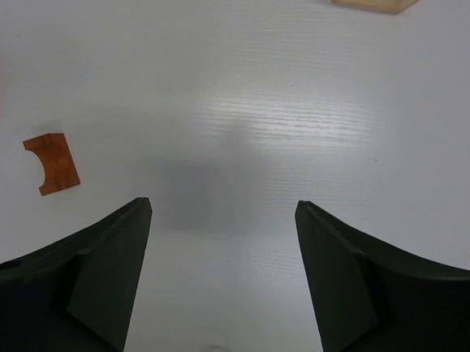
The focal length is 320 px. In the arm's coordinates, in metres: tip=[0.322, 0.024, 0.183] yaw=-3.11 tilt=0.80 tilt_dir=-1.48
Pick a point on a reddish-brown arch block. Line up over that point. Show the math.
Reddish-brown arch block: pixel (50, 147)
Going straight down, the gripper lands at: (232, 170)
Error right in the image ≈ -0.189 m
Error up in the image ≈ 0.027 m
Image right, in the arm's axes = (cos(yaw), sin(yaw)) = (cos(-3.11), sin(-3.11)) = (-1.000, -0.032)
Image up, in the arm's axes = (-sin(yaw), cos(yaw)) = (0.032, -1.000)
Move = error right × image right + error up × image up = -0.189 × (-1.000, -0.032) + 0.027 × (0.032, -1.000) = (0.190, -0.021) m
Target = tip + move = (0.322, 0.024) + (0.190, -0.021) = (0.512, 0.003) m
Length of the move = √(0.190² + (-0.021)²) = 0.191 m
Lined up before the move (within 0.02 m)? 0.191 ≥ 0.02, so no
